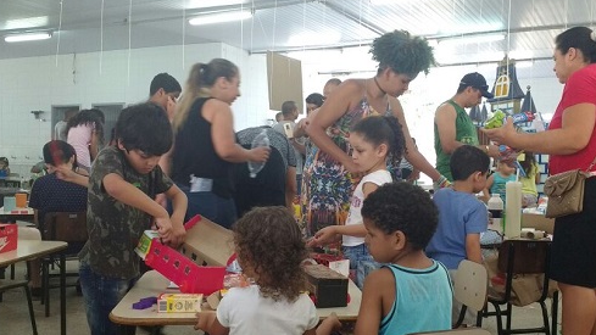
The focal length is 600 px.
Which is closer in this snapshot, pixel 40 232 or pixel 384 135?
pixel 384 135

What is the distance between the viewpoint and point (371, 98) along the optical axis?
301 cm

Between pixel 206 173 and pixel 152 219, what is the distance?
1.89 ft

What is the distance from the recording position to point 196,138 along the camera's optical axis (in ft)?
9.93

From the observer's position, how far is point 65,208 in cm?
482

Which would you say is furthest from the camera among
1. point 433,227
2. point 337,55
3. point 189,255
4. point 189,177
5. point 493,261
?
point 337,55

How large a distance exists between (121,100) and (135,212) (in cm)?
1166

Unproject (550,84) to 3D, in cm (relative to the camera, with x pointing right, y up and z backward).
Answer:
(660, 217, -1556)

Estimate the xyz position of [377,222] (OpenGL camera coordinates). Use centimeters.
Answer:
(27, -18, -201)

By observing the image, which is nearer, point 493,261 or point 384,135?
point 384,135

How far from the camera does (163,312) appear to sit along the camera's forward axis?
200 cm

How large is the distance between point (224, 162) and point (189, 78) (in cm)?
49

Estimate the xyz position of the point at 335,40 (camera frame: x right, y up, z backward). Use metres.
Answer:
(0.79, 2.64, -12.57)

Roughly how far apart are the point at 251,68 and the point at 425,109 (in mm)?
4468

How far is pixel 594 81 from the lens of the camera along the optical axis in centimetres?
273

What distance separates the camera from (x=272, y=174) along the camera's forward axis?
3.73 meters

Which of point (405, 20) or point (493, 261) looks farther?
point (405, 20)

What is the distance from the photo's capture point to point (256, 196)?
12.2ft

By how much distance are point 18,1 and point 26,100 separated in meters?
5.18

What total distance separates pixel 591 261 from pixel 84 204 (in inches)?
146

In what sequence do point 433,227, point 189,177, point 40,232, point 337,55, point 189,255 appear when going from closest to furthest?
1. point 433,227
2. point 189,255
3. point 189,177
4. point 40,232
5. point 337,55

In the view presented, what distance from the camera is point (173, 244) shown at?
2.34 m

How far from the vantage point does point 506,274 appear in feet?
11.3
